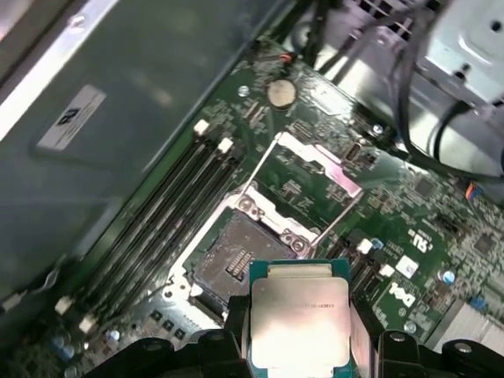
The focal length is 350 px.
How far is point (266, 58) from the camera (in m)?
0.256
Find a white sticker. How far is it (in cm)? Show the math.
Pixel: (65, 127)
Opposite edges: (49, 148), (97, 89)
Span in pixels = sqrt((97 - 49)^2 + (148 - 89)^2) = 76 px
Real span: about 3.0 cm
Depth = focal length * real span / span in pixels = 350 * 3.0 / 76 = 13.8 cm
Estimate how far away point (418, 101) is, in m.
0.270
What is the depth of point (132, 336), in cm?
23.8
